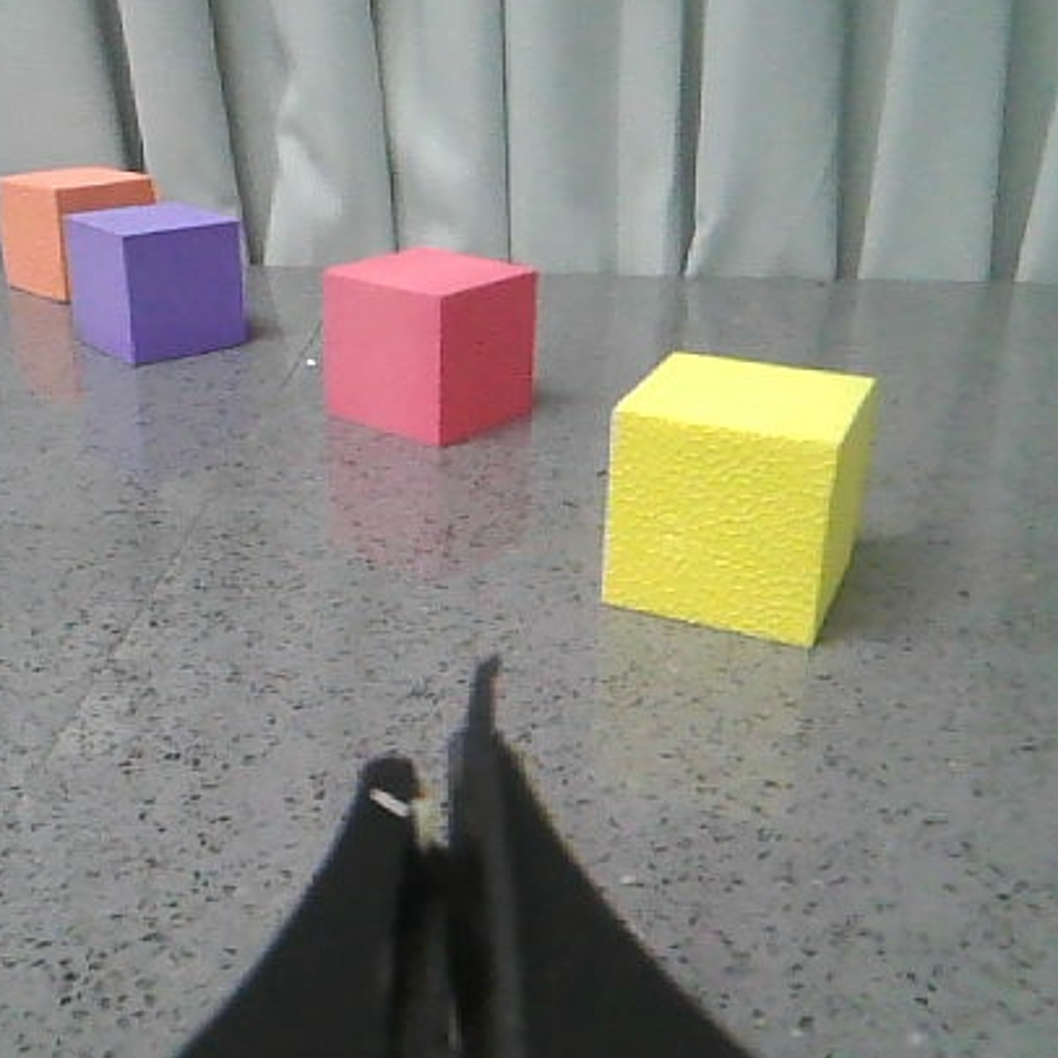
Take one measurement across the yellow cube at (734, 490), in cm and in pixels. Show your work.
Physical span ≈ 8.1 cm
Edge pixels: (717, 629), (751, 360)
Span in the image = √((751 - 717)² + (629 - 360)²) = 271 px
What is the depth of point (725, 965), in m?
0.237
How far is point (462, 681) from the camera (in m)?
0.329
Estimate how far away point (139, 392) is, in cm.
54.8
